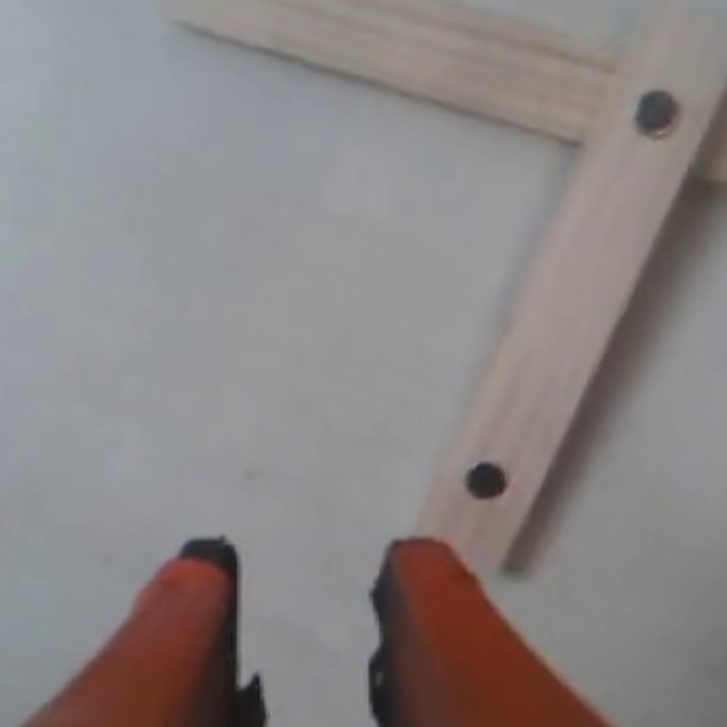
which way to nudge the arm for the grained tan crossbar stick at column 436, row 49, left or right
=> Right.
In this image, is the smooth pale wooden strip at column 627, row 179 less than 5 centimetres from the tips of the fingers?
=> Nope.
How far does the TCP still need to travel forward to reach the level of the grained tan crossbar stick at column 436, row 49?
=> 9.2 centimetres.
